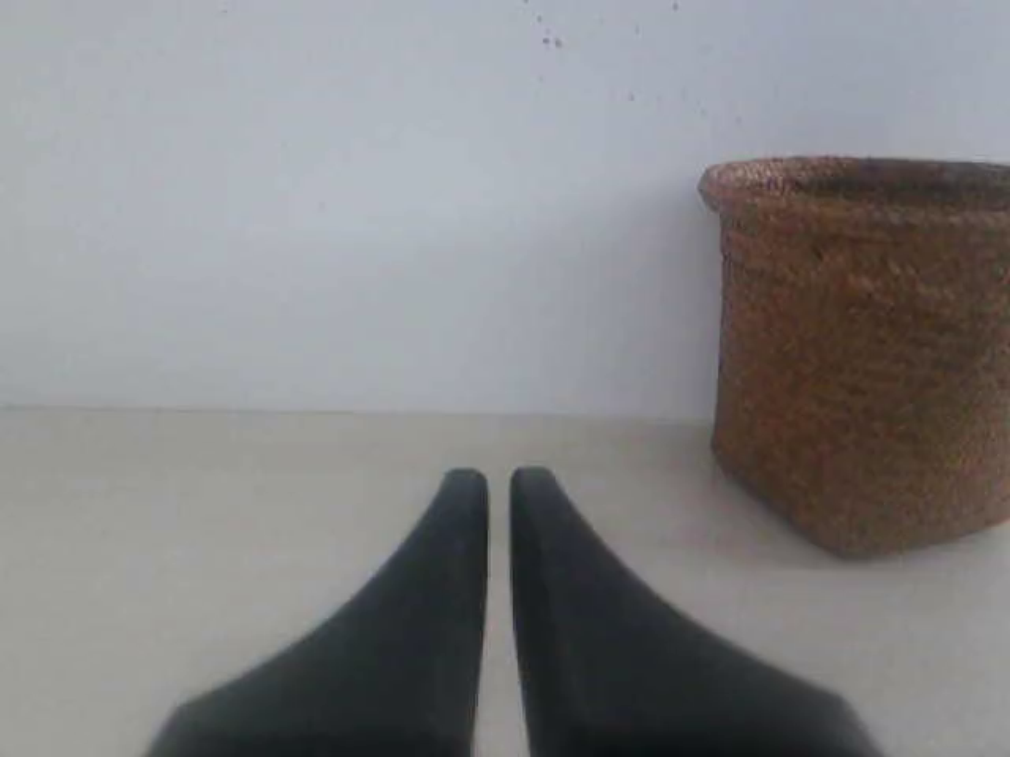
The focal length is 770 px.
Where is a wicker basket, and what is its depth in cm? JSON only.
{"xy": [867, 349], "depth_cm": 45.9}
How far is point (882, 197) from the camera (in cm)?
62.2
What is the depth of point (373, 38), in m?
0.59
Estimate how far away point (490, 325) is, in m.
0.68
